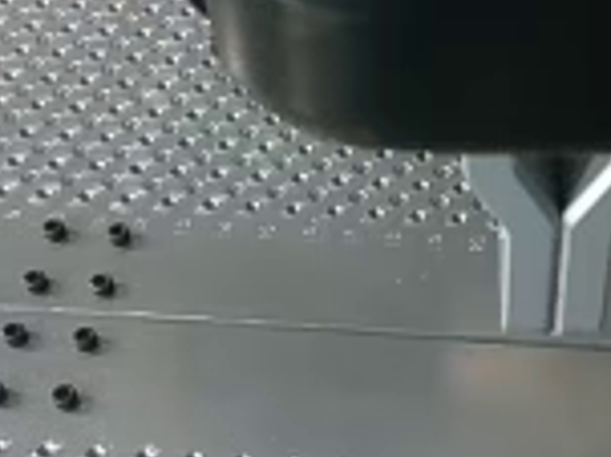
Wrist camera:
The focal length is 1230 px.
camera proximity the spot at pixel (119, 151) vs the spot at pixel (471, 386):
the spot at pixel (471, 386)
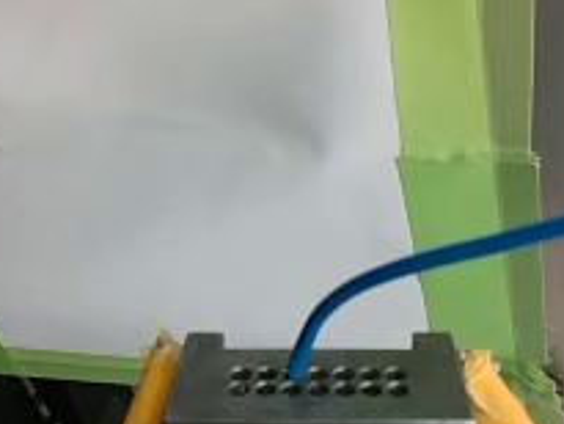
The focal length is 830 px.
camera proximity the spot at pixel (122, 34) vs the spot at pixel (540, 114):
the spot at pixel (540, 114)
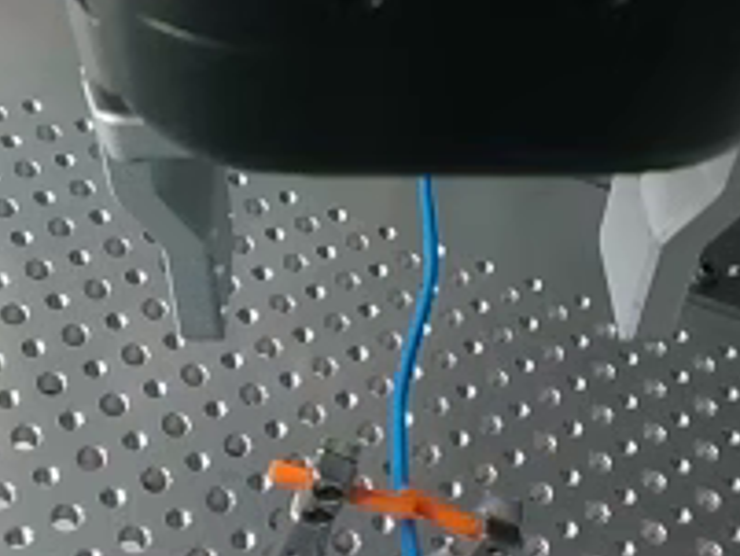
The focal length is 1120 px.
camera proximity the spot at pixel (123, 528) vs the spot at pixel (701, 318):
the spot at pixel (123, 528)
